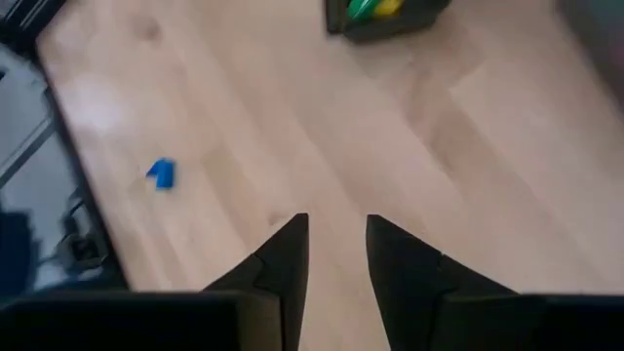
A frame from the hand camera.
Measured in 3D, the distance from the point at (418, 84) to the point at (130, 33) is 0.438m.
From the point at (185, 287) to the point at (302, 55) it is 0.324m.
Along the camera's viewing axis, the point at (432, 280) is 0.063m out.
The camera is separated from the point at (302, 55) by 0.372m.
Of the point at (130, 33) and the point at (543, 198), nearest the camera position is the point at (543, 198).
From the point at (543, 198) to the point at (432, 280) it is 0.275m.
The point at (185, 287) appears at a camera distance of 0.404m.
